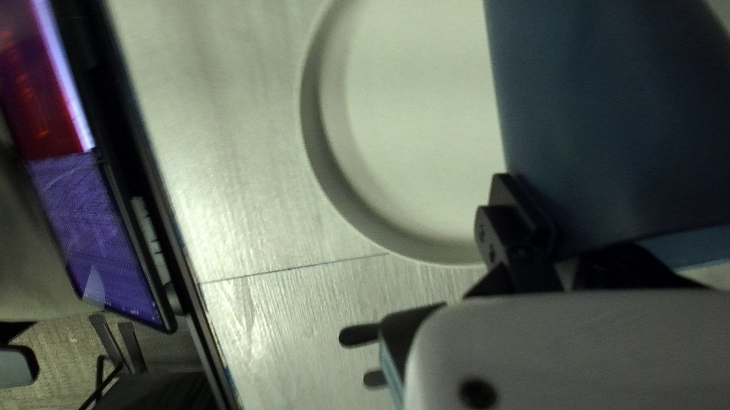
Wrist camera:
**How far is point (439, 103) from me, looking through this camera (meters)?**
Roughly 0.319 meters.

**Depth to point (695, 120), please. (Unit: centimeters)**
I'd say 10.8 centimeters.

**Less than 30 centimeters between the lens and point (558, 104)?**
yes

